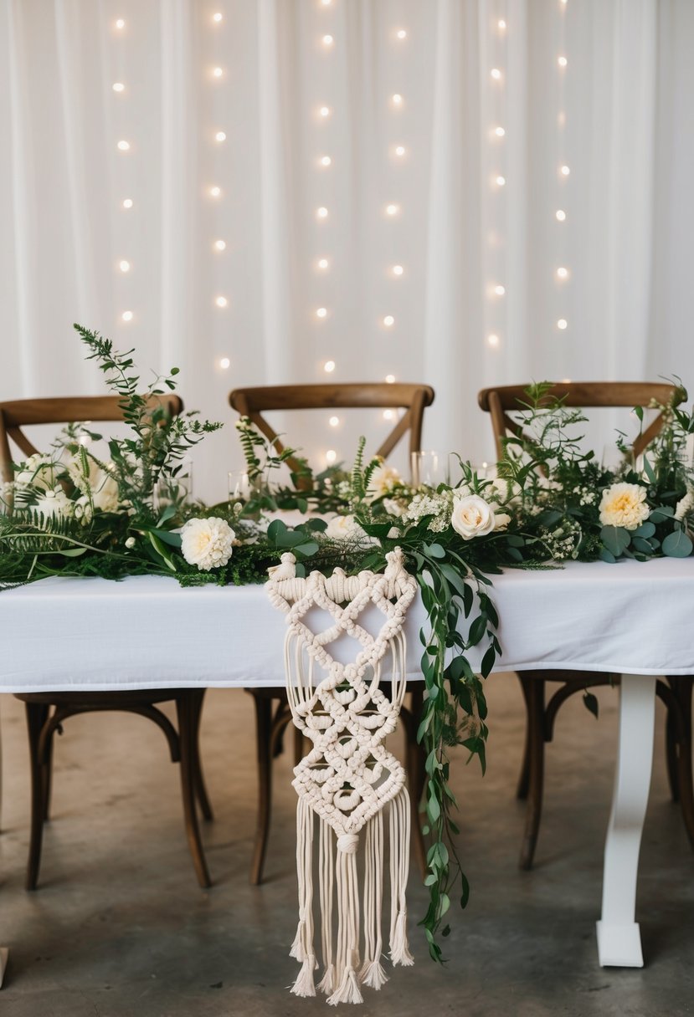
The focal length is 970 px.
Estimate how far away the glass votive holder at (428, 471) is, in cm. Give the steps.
Edge pixels: (411, 469), (447, 469)
True span ≈ 7.1 cm
Span in the image = 447 - 411 = 36 px
Distance = focal length · true span / span in the image = 970 · 7.1 / 36 = 191.3 cm
